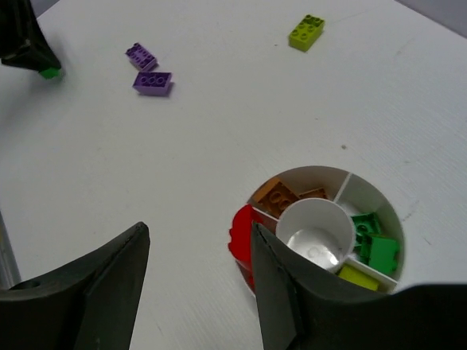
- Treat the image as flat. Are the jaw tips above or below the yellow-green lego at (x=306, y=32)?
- below
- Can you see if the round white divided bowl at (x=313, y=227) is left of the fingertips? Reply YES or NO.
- NO
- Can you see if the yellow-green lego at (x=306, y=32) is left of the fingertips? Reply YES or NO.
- NO
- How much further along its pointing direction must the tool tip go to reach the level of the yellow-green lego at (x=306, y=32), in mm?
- 399 mm
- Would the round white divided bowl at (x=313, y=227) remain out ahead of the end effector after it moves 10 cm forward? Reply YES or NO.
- NO
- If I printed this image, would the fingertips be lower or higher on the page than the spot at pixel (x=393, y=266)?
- higher
